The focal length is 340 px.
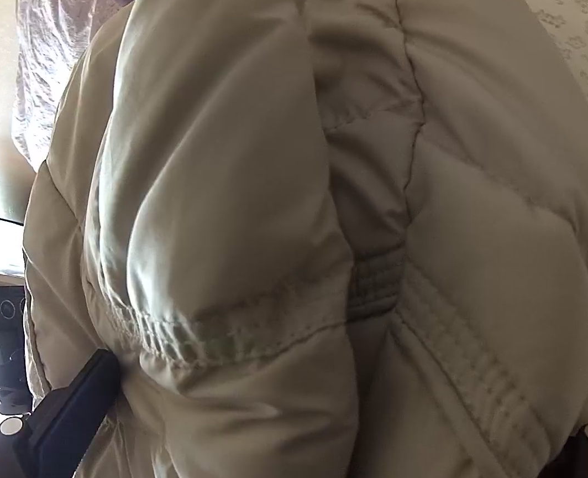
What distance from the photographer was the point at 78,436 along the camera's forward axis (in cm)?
7.2

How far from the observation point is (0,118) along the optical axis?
2.070ft

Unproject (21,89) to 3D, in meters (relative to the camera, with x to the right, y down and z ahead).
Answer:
(-0.541, -0.318, 0.477)

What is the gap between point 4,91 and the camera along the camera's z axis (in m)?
0.55

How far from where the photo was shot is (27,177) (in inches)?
35.62

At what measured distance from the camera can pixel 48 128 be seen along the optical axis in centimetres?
52.8

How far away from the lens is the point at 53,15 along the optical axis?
0.30 m

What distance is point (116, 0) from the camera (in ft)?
1.02

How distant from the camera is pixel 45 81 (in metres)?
0.41

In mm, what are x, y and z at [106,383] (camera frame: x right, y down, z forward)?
(-59, 46, 90)

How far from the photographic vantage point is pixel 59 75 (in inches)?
15.79
